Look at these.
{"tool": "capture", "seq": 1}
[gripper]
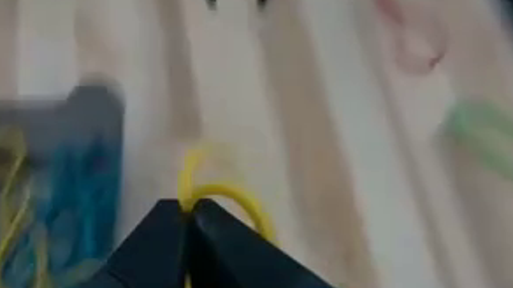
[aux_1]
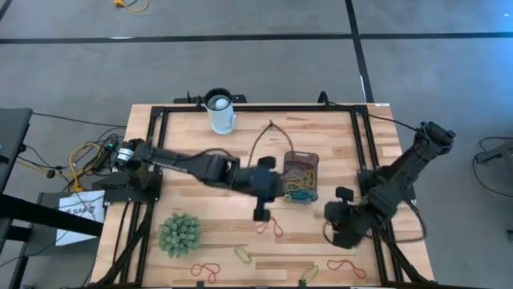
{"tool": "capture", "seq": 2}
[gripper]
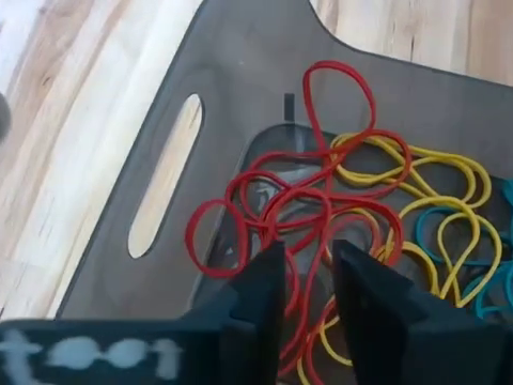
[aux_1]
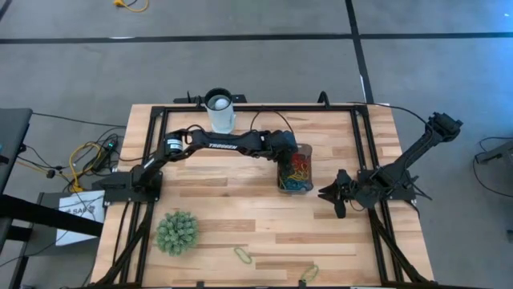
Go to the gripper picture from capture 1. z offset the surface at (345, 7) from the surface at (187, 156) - 69 mm
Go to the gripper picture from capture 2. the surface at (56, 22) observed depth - 219 mm
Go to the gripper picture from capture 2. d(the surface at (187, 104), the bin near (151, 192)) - 53 mm
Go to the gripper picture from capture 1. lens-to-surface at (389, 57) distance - 438 mm
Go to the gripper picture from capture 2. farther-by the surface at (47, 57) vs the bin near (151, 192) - 33 mm
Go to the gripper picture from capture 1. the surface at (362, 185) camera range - 390 mm
